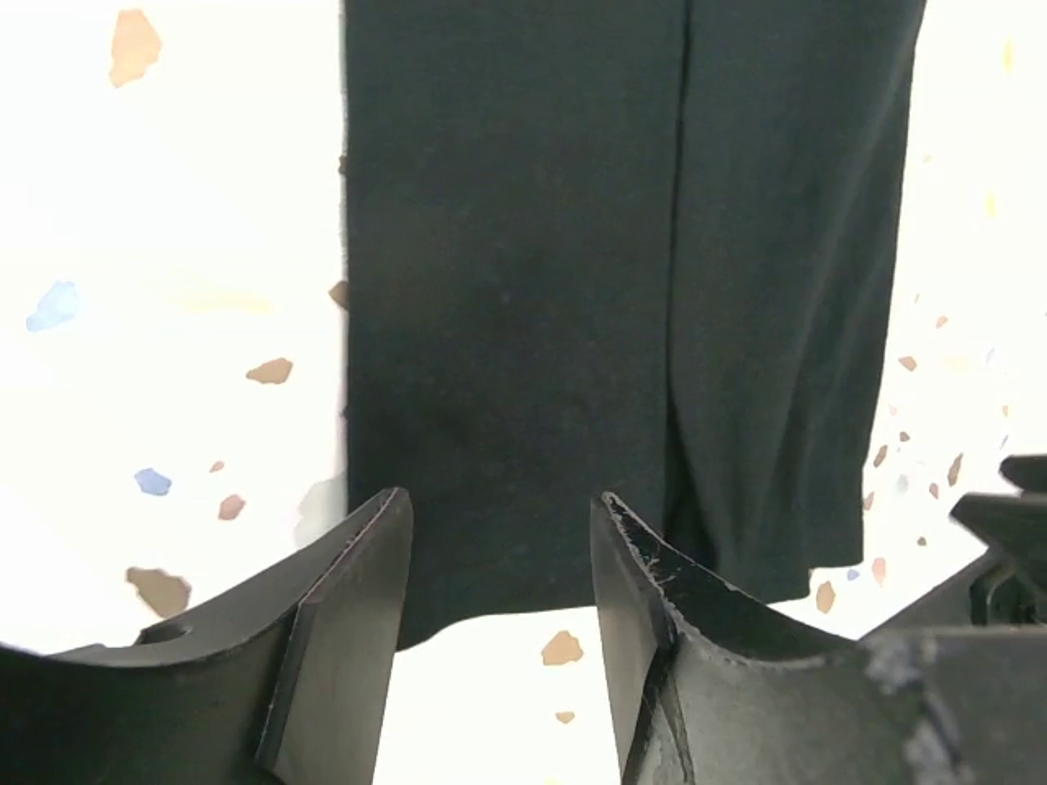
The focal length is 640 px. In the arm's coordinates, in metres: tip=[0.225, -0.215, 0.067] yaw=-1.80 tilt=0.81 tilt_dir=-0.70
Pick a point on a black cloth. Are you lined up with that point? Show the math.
Black cloth: at (624, 205)
Spot straight below the gripper: (426, 453)
Offset right in the picture ≈ 0.072 m
Offset up in the picture ≈ 0.080 m
Picture right, in the arm's axes = (cos(yaw), sin(yaw)) = (cos(-1.80), sin(-1.80)) = (-0.227, -0.974)
Picture up, in the arm's axes = (-sin(yaw), cos(yaw)) = (0.974, -0.227)
Move = offset right × picture right + offset up × picture up = 0.072 × (-0.227, -0.974) + 0.080 × (0.974, -0.227) = (0.062, -0.088) m
Target = tip + move = (0.225, -0.215) + (0.062, -0.088) = (0.287, -0.303) m
Length of the move = √(0.062² + (-0.088)²) = 0.108 m
Lined up (within 0.02 m)? 0.108 ≥ 0.02, so no
